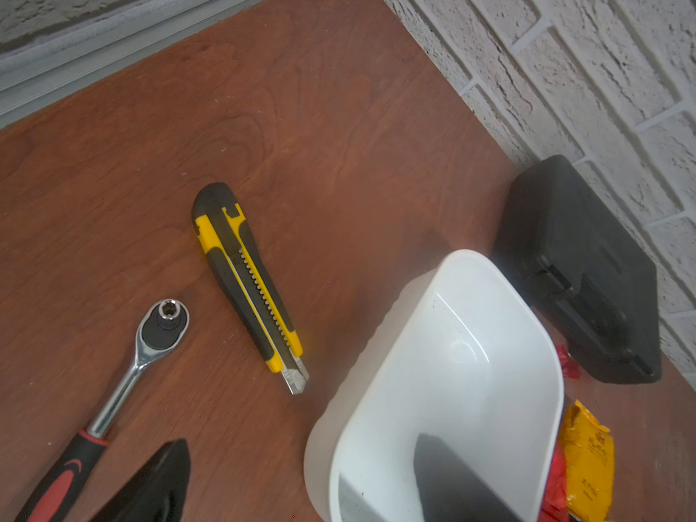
The distance from the camera to the ratchet wrench at pixel (127, 385) comes out to 172 millimetres.
Relative to the yellow utility knife at pixel (247, 284), the point at (485, 440) is further back by 93 millimetres.
Relative to the camera, the point at (57, 483) sits at a depth of 140 millimetres.
Of the point at (8, 440) and the point at (551, 220), the one farther from the camera is the point at (551, 220).
Seen from the camera, the point at (488, 173) lies further off than the point at (218, 231) by about 254 millimetres.
The estimated distance from the ratchet wrench at pixel (127, 385) to the yellow utility knife at pixel (247, 284) is 98 millimetres.
The direct distance between the point at (551, 220) and the point at (218, 231) works out to 367 millimetres.
The distance from the camera to the point at (502, 306) is 326 millimetres.
